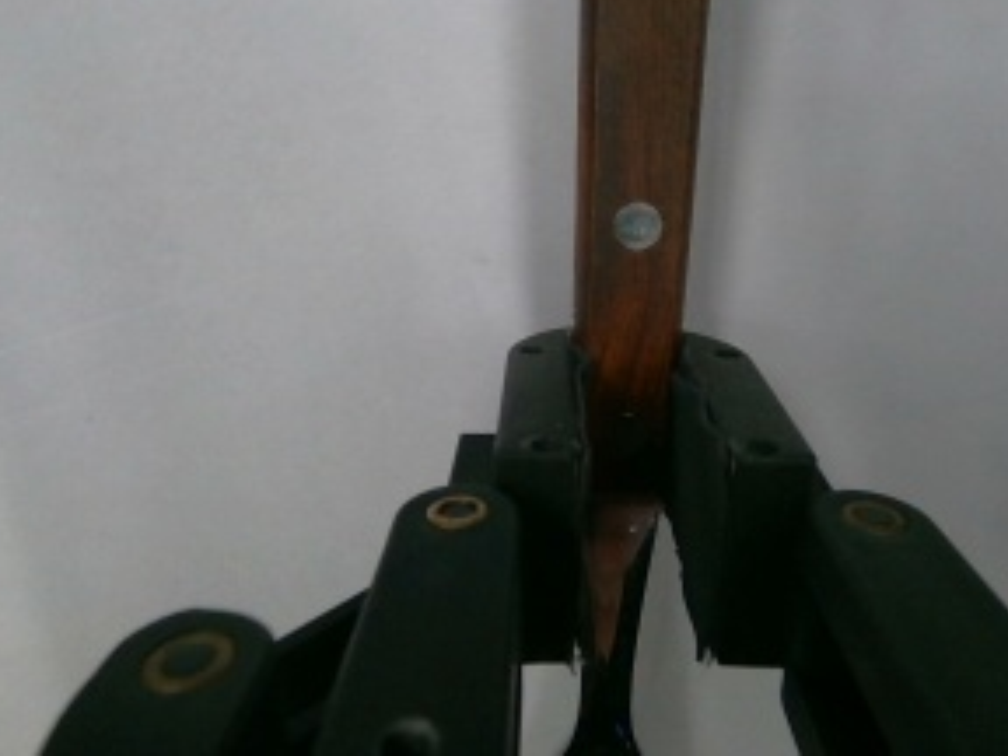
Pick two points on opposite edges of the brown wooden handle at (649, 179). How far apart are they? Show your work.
Physical span ≈ 1.2 cm
Edge pixels: (579, 177), (691, 181)
Apparent span = √((691 - 579)² + (181 - 177)²) = 112 px
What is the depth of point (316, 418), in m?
0.115
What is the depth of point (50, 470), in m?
0.116
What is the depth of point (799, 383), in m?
0.114
